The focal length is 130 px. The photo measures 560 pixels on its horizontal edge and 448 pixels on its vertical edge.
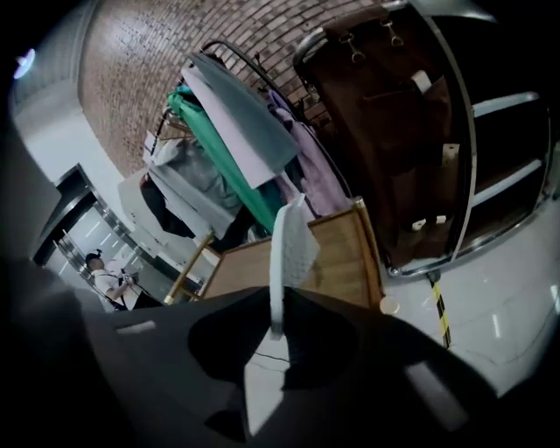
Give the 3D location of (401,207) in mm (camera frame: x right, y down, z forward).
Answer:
(362, -46, 313)

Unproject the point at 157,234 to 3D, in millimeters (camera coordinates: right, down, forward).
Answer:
(-1403, 133, 1179)

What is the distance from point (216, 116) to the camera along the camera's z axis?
308 millimetres

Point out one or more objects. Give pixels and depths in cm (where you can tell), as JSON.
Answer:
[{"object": "slipper", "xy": [290, 244]}, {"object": "wooden table", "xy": [337, 263], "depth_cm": 27.2}]

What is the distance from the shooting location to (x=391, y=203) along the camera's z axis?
32.3 centimetres

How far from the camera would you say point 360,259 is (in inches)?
9.70

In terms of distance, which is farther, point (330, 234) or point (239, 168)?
point (239, 168)

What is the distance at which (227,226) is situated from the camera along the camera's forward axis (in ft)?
2.685

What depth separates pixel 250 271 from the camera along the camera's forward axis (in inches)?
17.11

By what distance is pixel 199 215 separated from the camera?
0.692 m

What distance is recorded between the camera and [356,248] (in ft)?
0.876

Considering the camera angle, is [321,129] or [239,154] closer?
[239,154]

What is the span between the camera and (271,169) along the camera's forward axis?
1.223 ft

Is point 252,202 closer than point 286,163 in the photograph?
No

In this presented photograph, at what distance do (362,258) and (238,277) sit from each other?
405mm

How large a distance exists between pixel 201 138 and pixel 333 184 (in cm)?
49.4

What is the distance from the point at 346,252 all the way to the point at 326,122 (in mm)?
685

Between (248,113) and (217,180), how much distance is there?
63.9 cm
